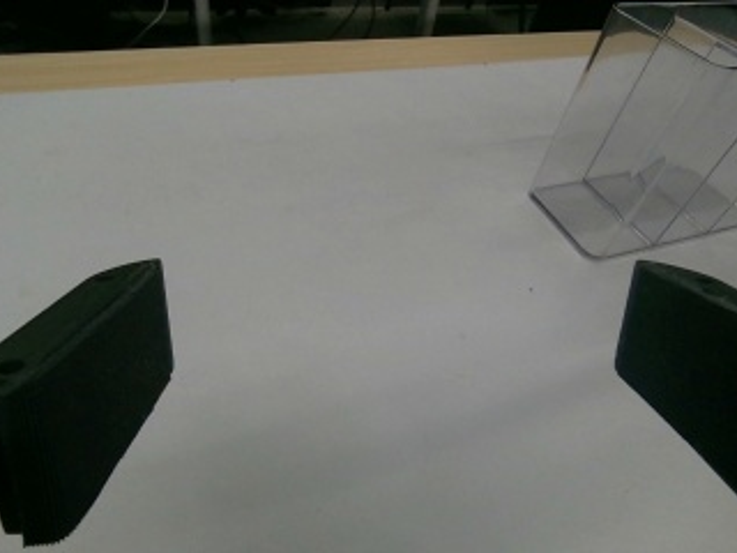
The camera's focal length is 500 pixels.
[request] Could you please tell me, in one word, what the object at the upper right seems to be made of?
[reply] Plastic
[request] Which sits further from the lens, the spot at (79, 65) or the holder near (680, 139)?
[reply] spot at (79, 65)
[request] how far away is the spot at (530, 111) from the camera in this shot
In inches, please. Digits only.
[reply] 14
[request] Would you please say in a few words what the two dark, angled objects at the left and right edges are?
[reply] The gripper's fingers
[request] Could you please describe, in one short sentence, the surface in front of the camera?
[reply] It is a flat, whitish tabletop with a light wood-coloured strip along its far edge.
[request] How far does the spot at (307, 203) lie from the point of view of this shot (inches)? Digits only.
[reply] 10
